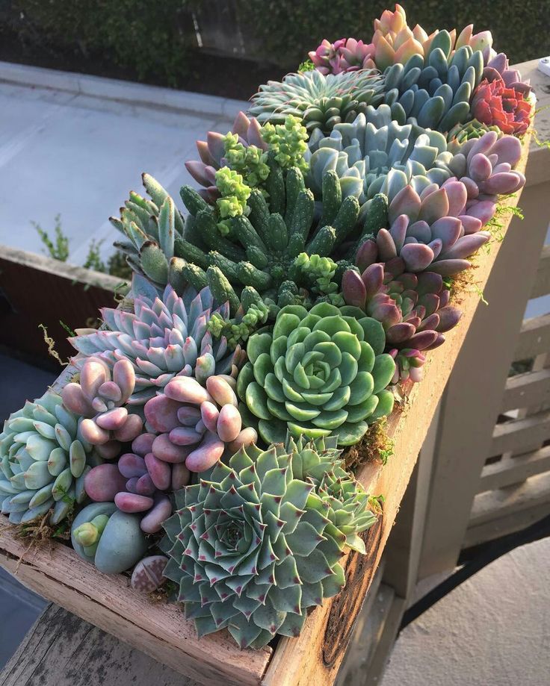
Q: Is the breadth of the purple succulent rosette seen at (427, 231) smaller than 1 in? Write 1 for yes and 0 for no.
A: 0
Q: What's the physical length of the red succulent rosette seen at (501, 107) (inches)? Use a full sentence.
A: The actual length of the red succulent rosette seen at (501, 107) is close to 1.8 in.
Q: From the red succulent rosette seen at (501, 107), how far is the purple succulent rosette seen at (427, 231) (inches)? Use a full sentence.
A: A straight line from the red succulent rosette seen at (501, 107) to the purple succulent rosette seen at (427, 231) would be 5.8 in long.
